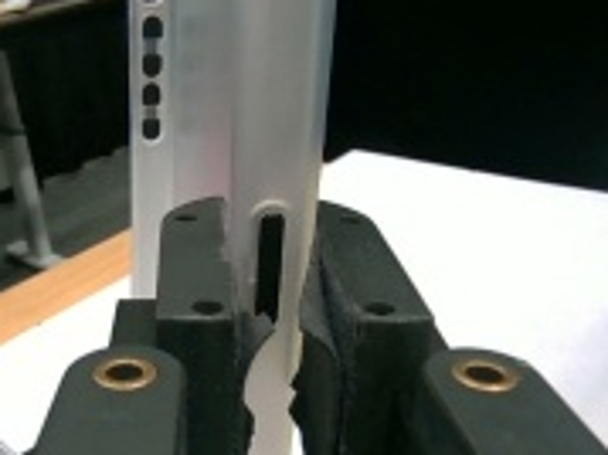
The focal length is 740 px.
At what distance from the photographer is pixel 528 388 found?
0.077 m

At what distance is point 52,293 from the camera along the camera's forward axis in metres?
0.565

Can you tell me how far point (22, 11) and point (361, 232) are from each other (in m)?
1.365

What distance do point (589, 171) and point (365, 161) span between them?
14.43 inches

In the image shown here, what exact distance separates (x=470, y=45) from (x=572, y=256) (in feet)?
1.870

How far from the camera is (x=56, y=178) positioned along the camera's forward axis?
2488 mm

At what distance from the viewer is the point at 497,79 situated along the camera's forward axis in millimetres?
1032

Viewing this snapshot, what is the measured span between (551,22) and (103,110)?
1898 millimetres

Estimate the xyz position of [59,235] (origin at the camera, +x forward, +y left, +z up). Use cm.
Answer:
(209.0, 71.5, -2.4)

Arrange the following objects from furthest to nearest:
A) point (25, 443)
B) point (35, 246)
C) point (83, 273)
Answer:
point (35, 246), point (83, 273), point (25, 443)

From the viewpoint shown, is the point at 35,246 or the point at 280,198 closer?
the point at 280,198

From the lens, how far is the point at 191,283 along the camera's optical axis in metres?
0.088

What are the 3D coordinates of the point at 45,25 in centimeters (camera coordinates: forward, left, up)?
(129.6, 46.0, 35.9)

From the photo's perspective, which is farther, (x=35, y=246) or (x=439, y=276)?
(x=35, y=246)

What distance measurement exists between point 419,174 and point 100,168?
2.095 metres

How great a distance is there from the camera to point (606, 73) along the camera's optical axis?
0.921 m

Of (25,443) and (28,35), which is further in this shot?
(28,35)

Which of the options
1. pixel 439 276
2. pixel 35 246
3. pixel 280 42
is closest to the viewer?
pixel 280 42

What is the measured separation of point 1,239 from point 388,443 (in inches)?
87.75

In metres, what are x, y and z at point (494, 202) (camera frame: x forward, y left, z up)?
(0.638, -0.154, 0.019)

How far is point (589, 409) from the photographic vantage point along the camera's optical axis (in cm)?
39.8

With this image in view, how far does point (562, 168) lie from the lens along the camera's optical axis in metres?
0.989

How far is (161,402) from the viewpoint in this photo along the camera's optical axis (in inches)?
2.72
